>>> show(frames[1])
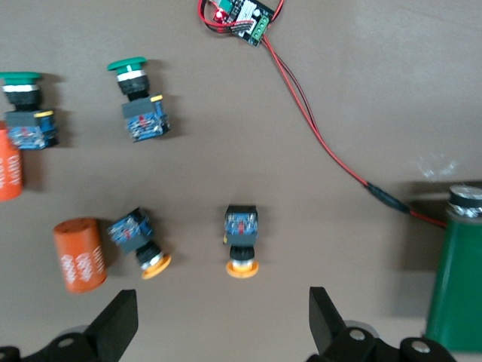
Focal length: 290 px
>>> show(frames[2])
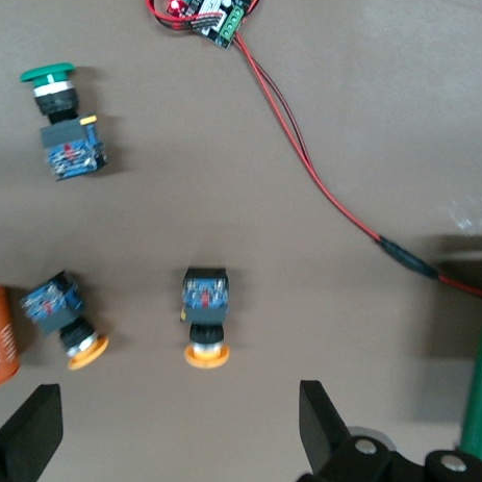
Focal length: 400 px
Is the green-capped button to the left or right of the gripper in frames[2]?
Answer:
Left.
